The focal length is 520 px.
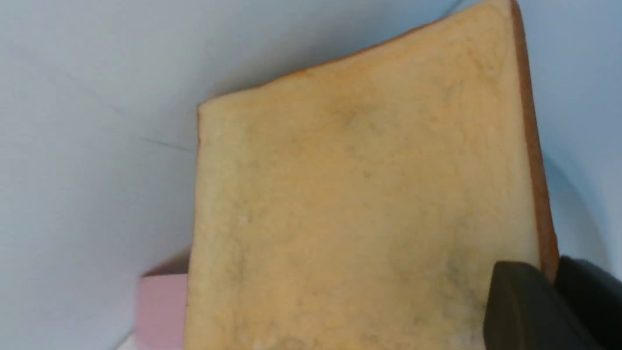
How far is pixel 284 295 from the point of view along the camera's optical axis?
0.526 feet

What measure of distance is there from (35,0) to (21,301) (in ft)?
0.457

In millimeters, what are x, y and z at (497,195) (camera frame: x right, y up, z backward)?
(48, -5, -132)

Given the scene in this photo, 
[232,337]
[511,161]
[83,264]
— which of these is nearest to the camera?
[511,161]

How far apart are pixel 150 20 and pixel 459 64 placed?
100 mm

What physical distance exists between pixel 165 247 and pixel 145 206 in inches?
1.41

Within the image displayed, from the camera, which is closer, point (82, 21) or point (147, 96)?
point (82, 21)

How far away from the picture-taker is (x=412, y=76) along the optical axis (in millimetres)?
152

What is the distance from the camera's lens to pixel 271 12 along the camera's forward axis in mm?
205

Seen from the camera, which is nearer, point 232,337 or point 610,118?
point 232,337

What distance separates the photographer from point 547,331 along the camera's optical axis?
8.8 centimetres

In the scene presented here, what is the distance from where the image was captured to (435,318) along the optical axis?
13.3 cm

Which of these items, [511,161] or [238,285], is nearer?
[511,161]

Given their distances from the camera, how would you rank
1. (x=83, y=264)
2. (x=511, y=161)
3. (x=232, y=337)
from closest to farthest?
(x=511, y=161) < (x=232, y=337) < (x=83, y=264)

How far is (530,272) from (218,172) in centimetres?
11.0

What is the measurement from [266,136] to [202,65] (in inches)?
1.81

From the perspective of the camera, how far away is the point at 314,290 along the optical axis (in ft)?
0.510

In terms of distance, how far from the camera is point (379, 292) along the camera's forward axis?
0.145 meters

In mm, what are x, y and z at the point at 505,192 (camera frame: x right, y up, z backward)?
(49, -4, -131)

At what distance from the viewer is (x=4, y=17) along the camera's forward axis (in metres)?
0.143

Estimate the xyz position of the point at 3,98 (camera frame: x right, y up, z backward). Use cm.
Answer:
(-9.0, 2.3, -16.0)

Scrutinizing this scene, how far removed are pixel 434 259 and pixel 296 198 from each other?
4.9 centimetres

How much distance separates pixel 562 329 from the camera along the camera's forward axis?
0.088 meters
